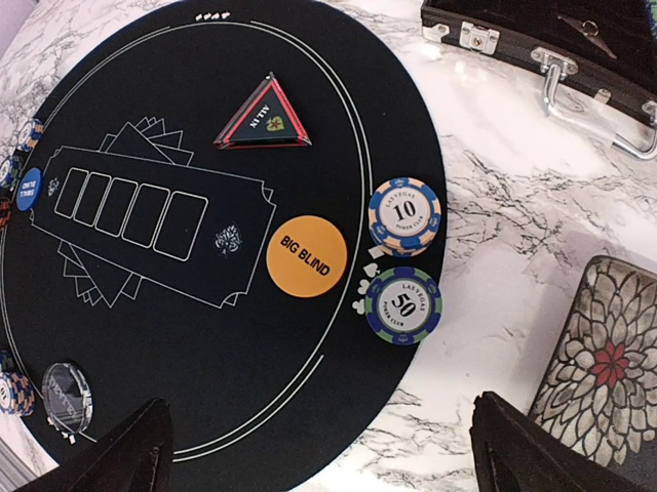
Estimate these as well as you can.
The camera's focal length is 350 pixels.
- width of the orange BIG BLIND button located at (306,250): 4.8 cm
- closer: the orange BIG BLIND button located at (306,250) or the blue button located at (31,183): the orange BIG BLIND button
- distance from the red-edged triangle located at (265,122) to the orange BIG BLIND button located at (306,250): 9.6 cm
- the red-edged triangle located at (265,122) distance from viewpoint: 23.4 cm
